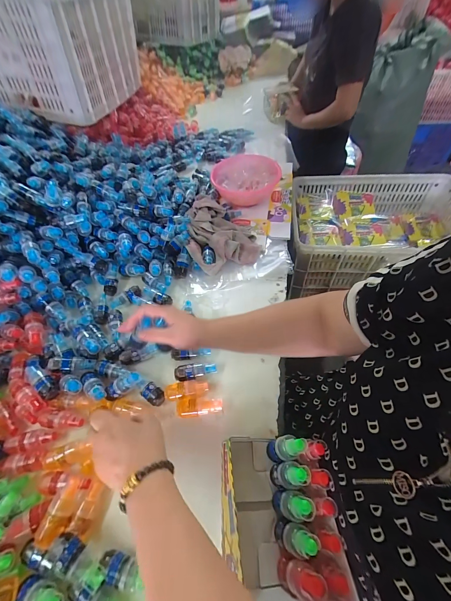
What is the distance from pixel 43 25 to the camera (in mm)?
726

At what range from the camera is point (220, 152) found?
1026 mm

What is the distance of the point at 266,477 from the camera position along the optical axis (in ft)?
1.242

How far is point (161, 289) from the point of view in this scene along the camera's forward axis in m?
0.607

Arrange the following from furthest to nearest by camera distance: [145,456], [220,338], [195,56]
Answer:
[195,56], [220,338], [145,456]

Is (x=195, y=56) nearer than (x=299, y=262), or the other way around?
(x=299, y=262)

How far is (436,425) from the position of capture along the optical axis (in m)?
0.209

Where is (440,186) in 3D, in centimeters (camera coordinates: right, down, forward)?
(81.7, -43.6, 97.0)

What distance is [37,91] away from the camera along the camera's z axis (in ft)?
2.874

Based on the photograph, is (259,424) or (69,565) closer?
(69,565)

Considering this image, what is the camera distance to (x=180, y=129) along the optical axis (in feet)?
3.738

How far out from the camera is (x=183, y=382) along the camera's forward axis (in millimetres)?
465

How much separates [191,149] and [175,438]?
1048 mm

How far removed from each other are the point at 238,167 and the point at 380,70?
123.1cm

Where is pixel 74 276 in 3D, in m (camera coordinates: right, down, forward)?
(-0.367, -0.059, 0.620)

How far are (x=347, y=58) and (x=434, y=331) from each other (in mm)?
1066

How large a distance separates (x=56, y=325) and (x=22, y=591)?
0.414 meters

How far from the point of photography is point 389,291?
0.929 ft

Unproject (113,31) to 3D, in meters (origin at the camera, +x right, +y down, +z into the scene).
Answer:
(-0.415, -0.996, 0.945)

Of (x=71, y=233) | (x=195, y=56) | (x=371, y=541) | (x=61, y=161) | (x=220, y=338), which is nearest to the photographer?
(x=371, y=541)

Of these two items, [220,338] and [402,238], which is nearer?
[220,338]

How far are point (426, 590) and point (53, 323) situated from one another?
2.200 feet

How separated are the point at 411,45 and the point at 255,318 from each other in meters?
1.948
